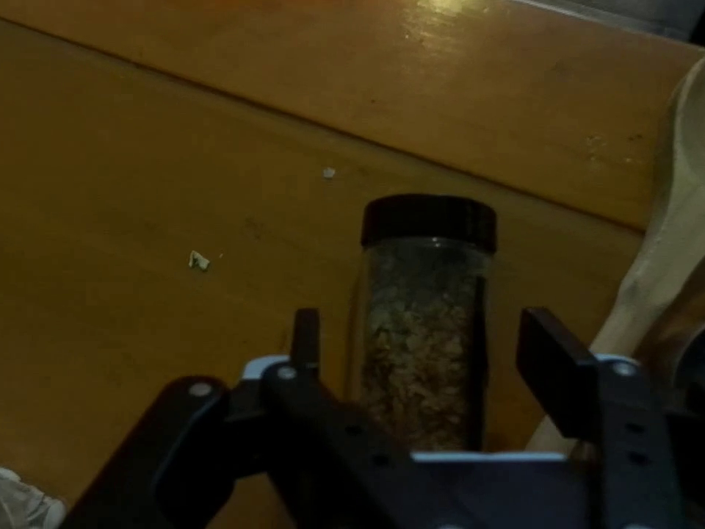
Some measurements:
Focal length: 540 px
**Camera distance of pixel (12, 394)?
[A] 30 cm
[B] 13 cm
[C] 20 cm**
[C] 20 cm

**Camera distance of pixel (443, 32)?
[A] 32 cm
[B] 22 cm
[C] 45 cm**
[B] 22 cm

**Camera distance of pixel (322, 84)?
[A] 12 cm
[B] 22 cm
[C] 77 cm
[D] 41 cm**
[B] 22 cm

